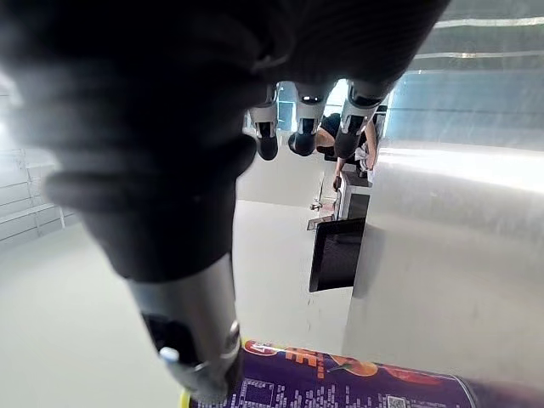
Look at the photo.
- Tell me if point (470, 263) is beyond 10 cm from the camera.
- Yes
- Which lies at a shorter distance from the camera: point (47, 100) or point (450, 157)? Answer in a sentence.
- Comparing point (47, 100) with point (450, 157), the nearer to the camera is point (47, 100).
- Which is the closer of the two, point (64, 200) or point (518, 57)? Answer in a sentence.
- Looking at point (64, 200) and point (518, 57), what sits nearer the lens is point (64, 200).
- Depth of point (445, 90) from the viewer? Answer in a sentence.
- The camera sees point (445, 90) at a depth of 26.7 cm.
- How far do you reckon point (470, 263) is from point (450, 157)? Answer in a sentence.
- Between point (470, 263) and point (450, 157), the distance is 10.7 cm.
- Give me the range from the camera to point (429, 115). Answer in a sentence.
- The distance between the camera and point (429, 115) comes out to 30.3 cm.
